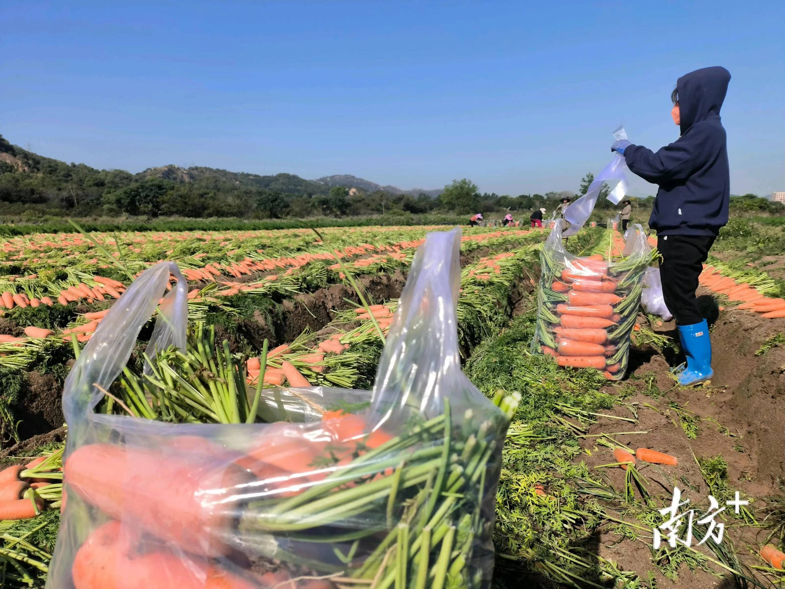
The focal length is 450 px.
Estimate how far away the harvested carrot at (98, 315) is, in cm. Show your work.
Endpoints: (83, 316), (108, 311)
Actual size ≈ 26.2 cm
Size in the image = √((108 − 83)² + (316 − 311)²) = 25 px
Depth = focal length × actual size / size in the image = 450 × 26.2 / 25 = 471.6 cm
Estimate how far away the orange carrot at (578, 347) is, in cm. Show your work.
Endpoints: (557, 345), (604, 353)
Actual size ≈ 40.0 cm
Size in the image = √((604 − 557)² + (353 − 345)²) = 48 px
Depth = focal length × actual size / size in the image = 450 × 40.0 / 48 = 375.0 cm
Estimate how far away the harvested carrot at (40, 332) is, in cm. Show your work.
Endpoints: (24, 329), (53, 334)
Actual size ≈ 27.3 cm
Size in the image = √((53 − 24)² + (334 − 329)²) = 29 px
Depth = focal length × actual size / size in the image = 450 × 27.3 / 29 = 423.6 cm
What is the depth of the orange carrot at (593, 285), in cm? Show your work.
Endpoints: (571, 285), (616, 286)
Actual size ≈ 38.3 cm
Size in the image = √((616 − 571)² + (286 − 285)²) = 45 px
Depth = focal length × actual size / size in the image = 450 × 38.3 / 45 = 383.0 cm
